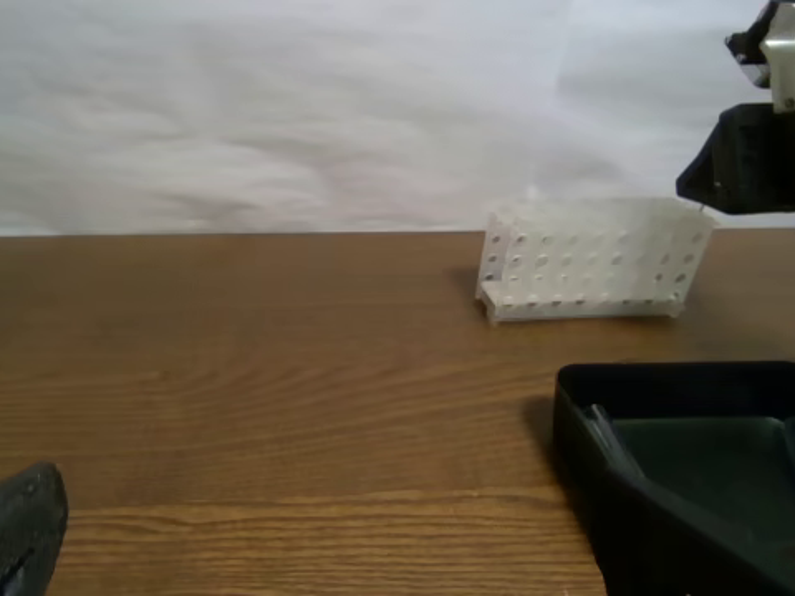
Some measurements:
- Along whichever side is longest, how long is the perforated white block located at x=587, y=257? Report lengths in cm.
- 19.0 cm
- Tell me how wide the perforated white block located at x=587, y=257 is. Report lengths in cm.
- 10.1 cm
